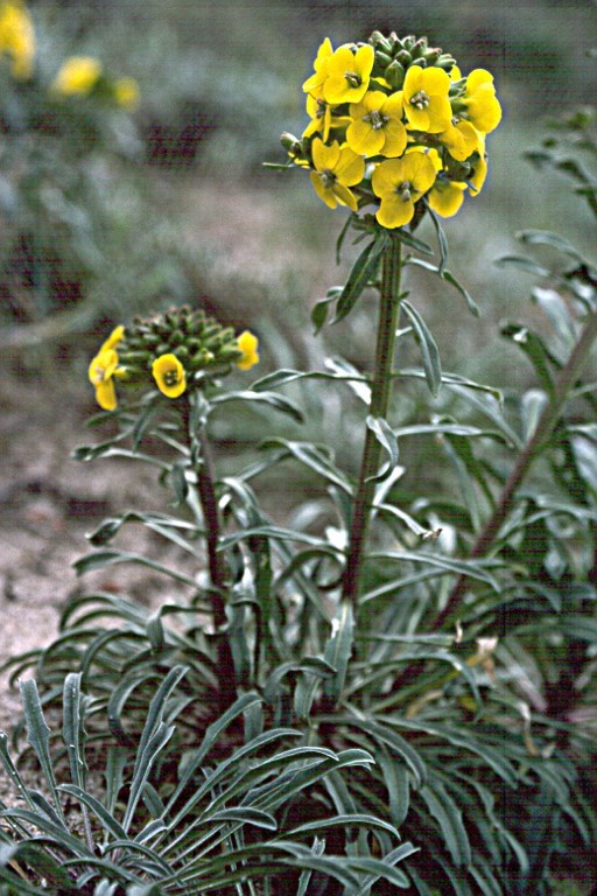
Lengthwise, the yellow flower at (x=401, y=187) comes in at around 20 mm.
The width across the narrow green leaf at (x=40, y=736) works out to 6 mm.
A gripper closing on the lance-shaped leaf at (x=339, y=650) needs an opening of about 7 mm.
